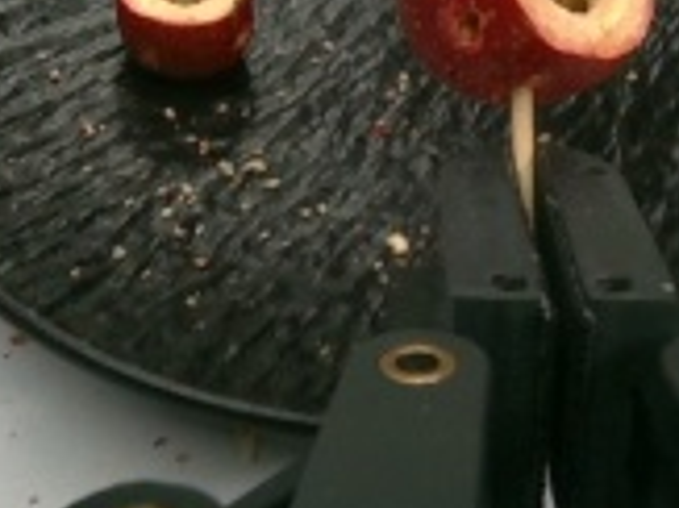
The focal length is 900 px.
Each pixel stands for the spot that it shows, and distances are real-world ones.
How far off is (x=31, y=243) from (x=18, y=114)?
3.8 cm

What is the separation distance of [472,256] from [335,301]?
83 mm

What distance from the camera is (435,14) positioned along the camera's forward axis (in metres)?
0.08

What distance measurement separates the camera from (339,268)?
16.9 cm

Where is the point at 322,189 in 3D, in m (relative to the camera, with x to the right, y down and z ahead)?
(-0.003, -0.013, 0.184)

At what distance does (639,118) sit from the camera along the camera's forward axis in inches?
8.01

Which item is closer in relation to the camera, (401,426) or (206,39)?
(401,426)

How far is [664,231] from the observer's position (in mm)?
177

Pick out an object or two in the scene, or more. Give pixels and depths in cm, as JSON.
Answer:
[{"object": "plate", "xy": [64, 235], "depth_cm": 16.3}]

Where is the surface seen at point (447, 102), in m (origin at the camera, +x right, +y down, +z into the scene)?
(0.025, -0.036, 0.207)

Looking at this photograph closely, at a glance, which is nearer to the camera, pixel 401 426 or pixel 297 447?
pixel 401 426

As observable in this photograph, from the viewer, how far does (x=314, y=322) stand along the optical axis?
0.515ft

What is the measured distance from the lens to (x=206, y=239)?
17.0 cm

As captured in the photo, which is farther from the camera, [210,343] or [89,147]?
[89,147]

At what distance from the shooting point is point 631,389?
74 millimetres

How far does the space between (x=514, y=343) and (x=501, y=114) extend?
0.450 feet

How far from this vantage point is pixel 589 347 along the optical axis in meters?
0.07

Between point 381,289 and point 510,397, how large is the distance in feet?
0.29
